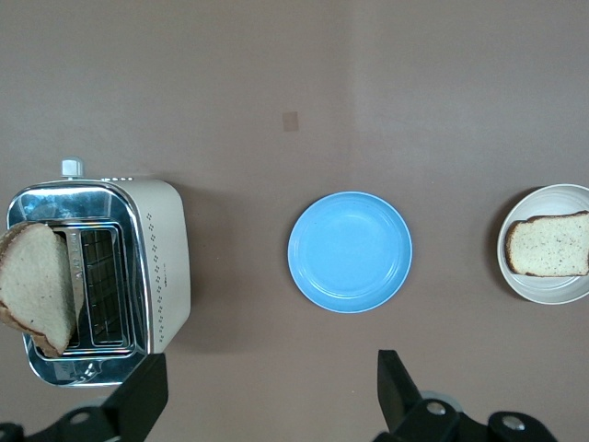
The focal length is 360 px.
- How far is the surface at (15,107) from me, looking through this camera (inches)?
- 21.7 inches
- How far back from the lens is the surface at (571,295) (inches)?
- 22.9 inches
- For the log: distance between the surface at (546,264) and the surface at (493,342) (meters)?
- 0.158 meters
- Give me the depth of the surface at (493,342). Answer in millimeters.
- 615 millimeters
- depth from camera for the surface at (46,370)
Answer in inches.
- 16.7 inches
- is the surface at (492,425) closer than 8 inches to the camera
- yep
